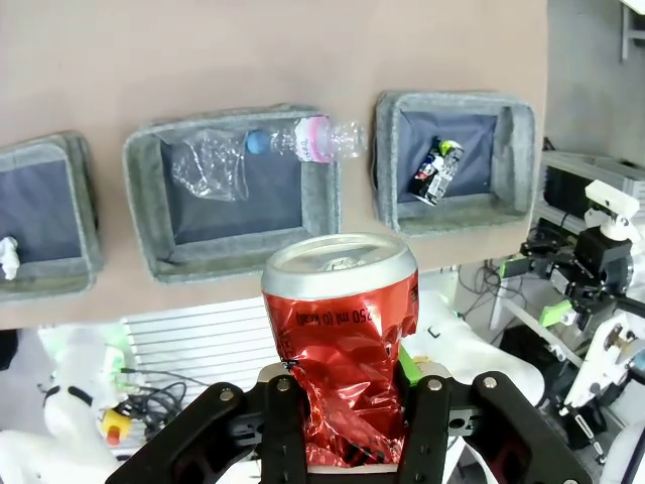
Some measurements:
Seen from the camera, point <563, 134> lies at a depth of 69.5 in.
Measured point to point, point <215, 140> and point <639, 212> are 64.0 in apart.
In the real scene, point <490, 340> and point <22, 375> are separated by 113.6 in, point to point.
